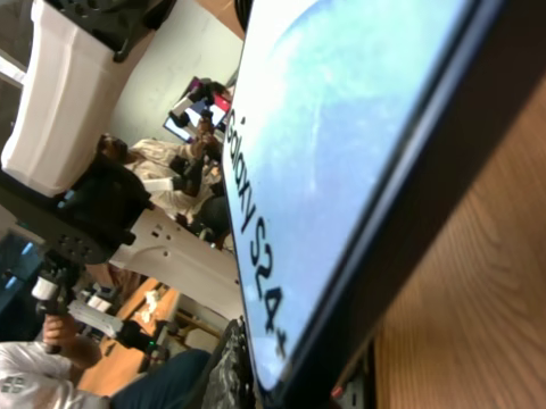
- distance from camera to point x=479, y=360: 15in
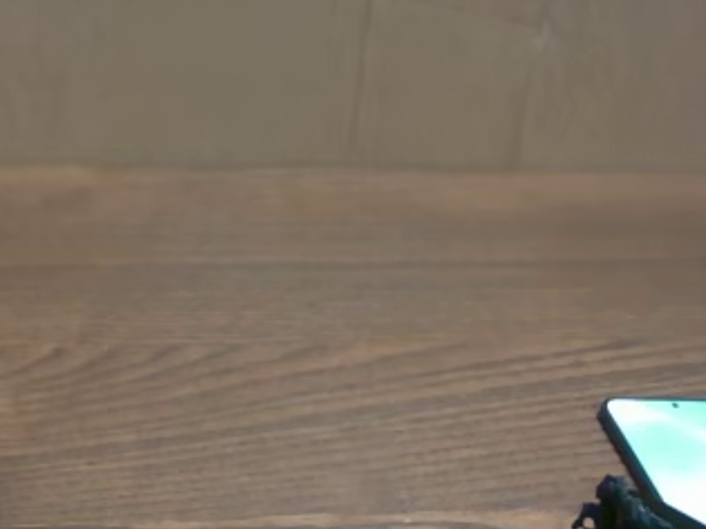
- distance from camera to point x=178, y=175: 23in
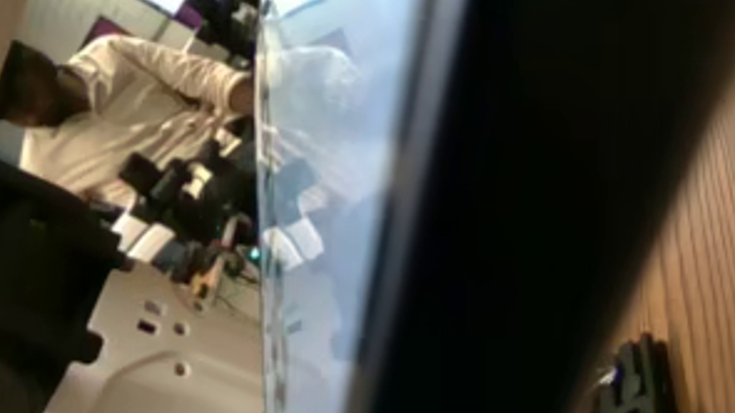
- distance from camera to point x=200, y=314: 15in
